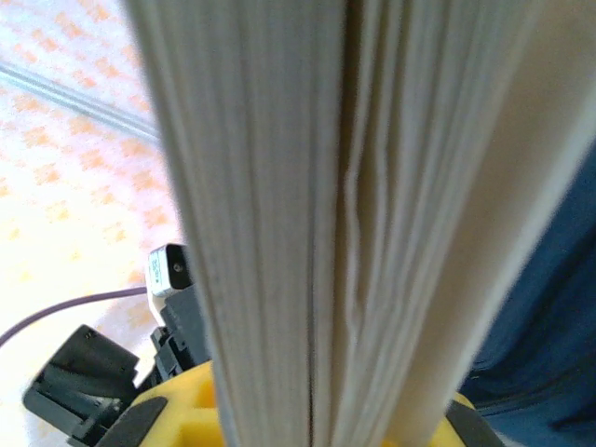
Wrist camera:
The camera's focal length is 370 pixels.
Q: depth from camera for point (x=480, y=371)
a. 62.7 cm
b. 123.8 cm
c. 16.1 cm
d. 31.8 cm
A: d
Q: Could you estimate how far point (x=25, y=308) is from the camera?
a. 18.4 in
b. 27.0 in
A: b
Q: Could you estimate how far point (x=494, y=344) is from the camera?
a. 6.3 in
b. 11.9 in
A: b
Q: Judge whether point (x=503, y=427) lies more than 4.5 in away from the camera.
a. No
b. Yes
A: b
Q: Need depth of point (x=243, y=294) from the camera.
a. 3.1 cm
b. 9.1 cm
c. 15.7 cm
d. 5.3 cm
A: d
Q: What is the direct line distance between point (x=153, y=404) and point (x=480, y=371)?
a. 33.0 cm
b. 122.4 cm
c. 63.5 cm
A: a
